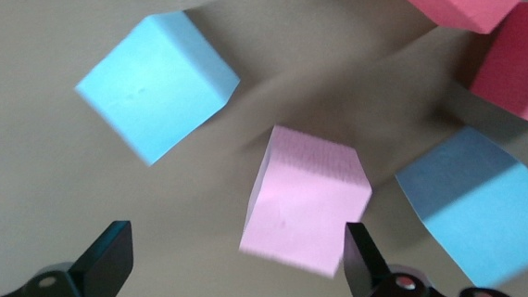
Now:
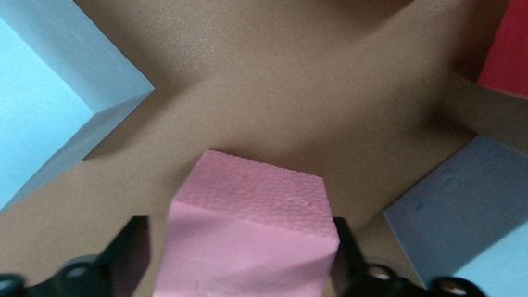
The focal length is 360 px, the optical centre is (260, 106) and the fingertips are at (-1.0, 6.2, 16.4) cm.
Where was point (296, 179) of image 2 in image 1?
[338, 149]
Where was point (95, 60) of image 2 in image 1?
[211, 64]
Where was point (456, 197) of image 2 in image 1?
[446, 167]
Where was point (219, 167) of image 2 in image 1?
[287, 138]
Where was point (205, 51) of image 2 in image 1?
[278, 56]
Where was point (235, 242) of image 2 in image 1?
[306, 189]
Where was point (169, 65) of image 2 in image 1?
[251, 65]
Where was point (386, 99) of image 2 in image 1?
[404, 98]
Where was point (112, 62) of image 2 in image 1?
[217, 63]
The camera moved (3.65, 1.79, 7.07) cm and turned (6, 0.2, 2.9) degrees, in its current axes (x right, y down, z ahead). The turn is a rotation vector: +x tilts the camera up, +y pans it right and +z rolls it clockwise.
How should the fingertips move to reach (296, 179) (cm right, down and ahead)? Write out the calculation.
In image 1: (338, 149)
Lens distortion: small
With the camera's turn undone = (338, 149) rotated by (-6, -0.2, -2.9) degrees = (341, 184)
Disparity in x = 341 - 296 = 45 px
Pixels from centre = 341 - 260 = 81 px
Depth = (focal length * move right - pixels from centre * move ahead) / disparity = (360 * 3.65 - 81 * 7.07) / 45 = (1314 - 572.67) / 45 = 741.33 / 45 = 16.5 cm
Right of the camera = (x - centre x) * depth / focal length = (296 - 260) * 16.5 / 360 = 1.6 cm
Down from the camera = (y - centre y) * depth / focal length = (179 - 106) * 16.5 / 360 = 3.3 cm
Offset = (right, down, depth) - fingertips = (1.6, 3.3, 16.5) - (-1.0, 6.2, 16.4) = (2.6, -2.9, 0.1) cm
Between the fingers? no
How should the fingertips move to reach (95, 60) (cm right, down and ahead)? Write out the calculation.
In image 1: (211, 64)
Lens distortion: small
With the camera's turn undone = (211, 64) rotated by (-6, -0.2, -2.9) degrees = (209, 104)
Disparity in x = 209 - 95 = 114 px
Pixels from centre = 209 - 260 = -51 px
Depth = (focal length * move right - pixels from centre * move ahead) / disparity = (360 * 3.65 - (-51) * 7.07) / 114 = (1314 - (-360.57)) / 114 = 1674.57 / 114 = 14.7 cm
Right of the camera = (x - centre x) * depth / focal length = (95 - 260) * 14.7 / 360 = -6.7 cm
Down from the camera = (y - centre y) * depth / focal length = (60 - 106) * 14.7 / 360 = -1.9 cm
Offset = (right, down, depth) - fingertips = (-6.7, -1.9, 14.7) - (-1.0, 6.2, 16.4) = (-5.7, -8.1, -1.7) cm
Between the fingers? no
